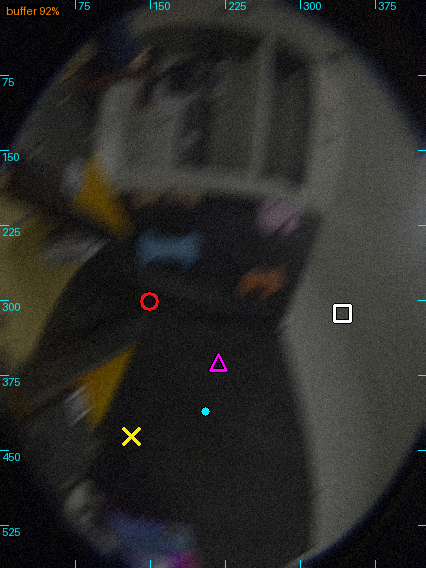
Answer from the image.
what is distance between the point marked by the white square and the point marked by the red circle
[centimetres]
Looks like 192.4 centimeters.
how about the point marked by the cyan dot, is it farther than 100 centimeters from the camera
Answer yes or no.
no
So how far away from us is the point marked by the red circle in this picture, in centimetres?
104.0 centimeters.
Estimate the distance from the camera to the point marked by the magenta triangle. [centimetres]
Roughly 91.1 centimeters from the viewpoint.
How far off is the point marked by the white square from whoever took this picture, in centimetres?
Around 153.5 centimeters.
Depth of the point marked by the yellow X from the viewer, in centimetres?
Estimated at 54.1 centimeters.
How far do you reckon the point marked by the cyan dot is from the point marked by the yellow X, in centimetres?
About 37.4 centimeters apart.
